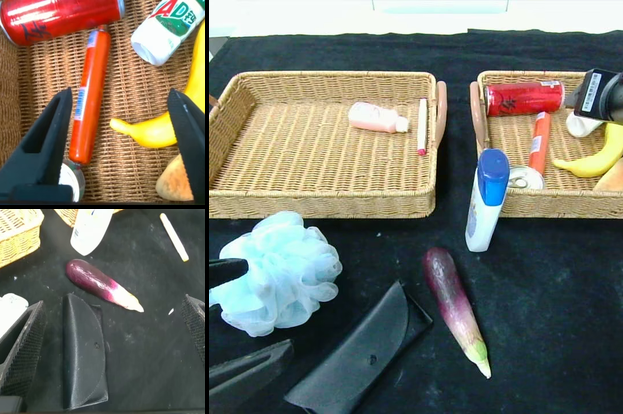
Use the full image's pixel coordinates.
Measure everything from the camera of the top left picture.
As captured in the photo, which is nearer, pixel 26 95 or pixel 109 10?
pixel 109 10

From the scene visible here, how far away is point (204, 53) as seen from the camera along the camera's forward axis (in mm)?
199

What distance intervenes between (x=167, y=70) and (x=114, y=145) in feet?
0.383

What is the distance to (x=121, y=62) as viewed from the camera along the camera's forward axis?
0.808 feet

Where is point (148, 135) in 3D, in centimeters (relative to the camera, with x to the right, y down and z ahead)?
(5.1, 3.6, 20.0)

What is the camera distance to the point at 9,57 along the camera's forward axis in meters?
0.246

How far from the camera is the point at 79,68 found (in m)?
0.257

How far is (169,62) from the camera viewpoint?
0.238 metres

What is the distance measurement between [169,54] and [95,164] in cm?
15.9

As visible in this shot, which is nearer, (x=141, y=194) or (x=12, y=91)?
(x=141, y=194)

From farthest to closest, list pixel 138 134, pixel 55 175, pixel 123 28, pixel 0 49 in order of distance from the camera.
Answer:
1. pixel 123 28
2. pixel 0 49
3. pixel 138 134
4. pixel 55 175

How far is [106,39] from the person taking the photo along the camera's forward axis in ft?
0.772

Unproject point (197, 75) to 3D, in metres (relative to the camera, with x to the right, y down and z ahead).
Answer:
(0.103, -0.030, 0.198)

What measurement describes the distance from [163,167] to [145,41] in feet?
0.487

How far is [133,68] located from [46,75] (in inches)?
4.75

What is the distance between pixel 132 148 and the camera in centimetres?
23.1

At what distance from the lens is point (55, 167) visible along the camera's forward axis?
0.287 feet
